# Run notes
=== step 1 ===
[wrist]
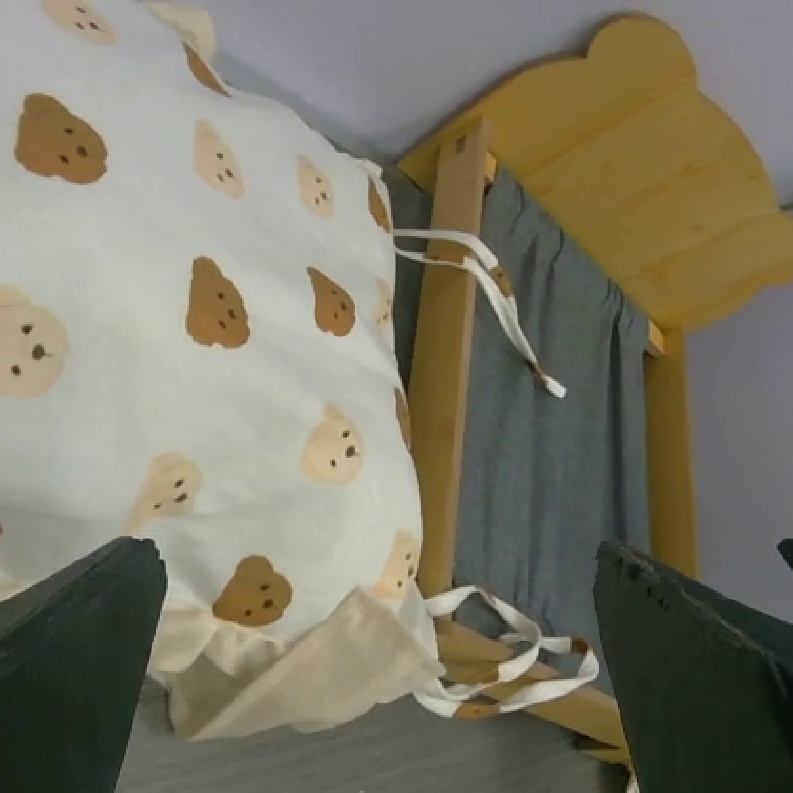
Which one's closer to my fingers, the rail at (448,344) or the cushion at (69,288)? cushion
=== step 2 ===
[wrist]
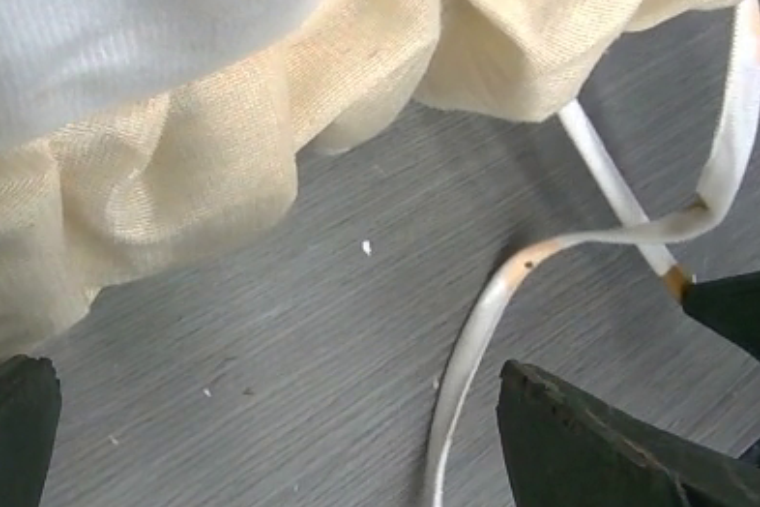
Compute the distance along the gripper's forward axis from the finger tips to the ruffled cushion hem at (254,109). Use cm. 2.2
